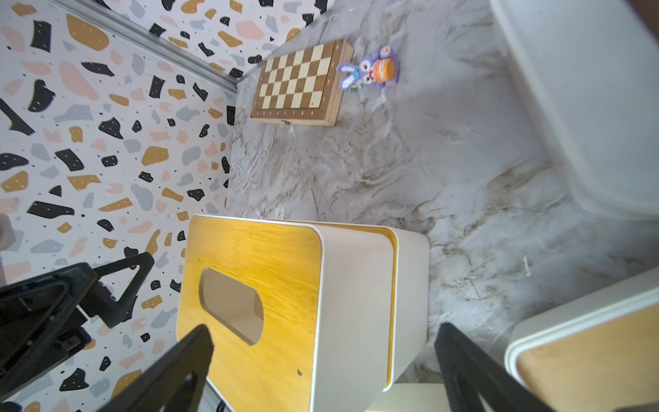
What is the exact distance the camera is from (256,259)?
16.4cm

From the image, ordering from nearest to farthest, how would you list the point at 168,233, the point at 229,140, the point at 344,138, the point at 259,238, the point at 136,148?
the point at 259,238 < the point at 344,138 < the point at 136,148 < the point at 168,233 < the point at 229,140

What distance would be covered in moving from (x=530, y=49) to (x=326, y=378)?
9.25 inches

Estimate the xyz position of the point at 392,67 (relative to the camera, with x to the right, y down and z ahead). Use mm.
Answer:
(88, -166, 299)

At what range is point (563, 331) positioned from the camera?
0.495 ft

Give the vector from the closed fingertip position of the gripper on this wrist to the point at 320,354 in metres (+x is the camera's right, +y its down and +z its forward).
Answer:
(-0.003, 0.022, 0.024)

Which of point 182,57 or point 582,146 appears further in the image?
point 182,57

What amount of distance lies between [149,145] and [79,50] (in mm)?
202

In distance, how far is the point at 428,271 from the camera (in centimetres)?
26.0

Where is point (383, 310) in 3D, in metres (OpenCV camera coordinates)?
(0.044, 0.074, 0.174)

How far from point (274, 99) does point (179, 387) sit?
468 mm

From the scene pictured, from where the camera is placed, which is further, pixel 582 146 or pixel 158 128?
pixel 158 128

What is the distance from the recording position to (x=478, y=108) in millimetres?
250

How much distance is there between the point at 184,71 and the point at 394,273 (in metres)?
0.724

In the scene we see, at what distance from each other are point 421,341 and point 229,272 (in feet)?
0.671

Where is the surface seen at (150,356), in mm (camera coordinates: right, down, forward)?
(-424, 345, 561)

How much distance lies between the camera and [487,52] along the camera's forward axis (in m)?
0.251

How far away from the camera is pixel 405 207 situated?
291mm

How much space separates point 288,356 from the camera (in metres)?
0.132

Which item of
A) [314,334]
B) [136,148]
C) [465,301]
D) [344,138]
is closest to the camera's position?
[314,334]

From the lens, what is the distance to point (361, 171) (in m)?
0.342

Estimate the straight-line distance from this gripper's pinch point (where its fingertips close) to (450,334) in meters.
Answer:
0.048

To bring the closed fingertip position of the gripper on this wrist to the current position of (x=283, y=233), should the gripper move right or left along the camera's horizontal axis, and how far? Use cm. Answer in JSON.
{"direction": "left", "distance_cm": 2.7}

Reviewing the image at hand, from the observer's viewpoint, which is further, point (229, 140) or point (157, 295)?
point (229, 140)

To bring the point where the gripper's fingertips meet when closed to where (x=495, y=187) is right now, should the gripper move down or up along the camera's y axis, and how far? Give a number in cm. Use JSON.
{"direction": "up", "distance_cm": 6.7}

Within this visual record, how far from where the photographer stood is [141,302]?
551 millimetres

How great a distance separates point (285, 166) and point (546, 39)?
1.275ft
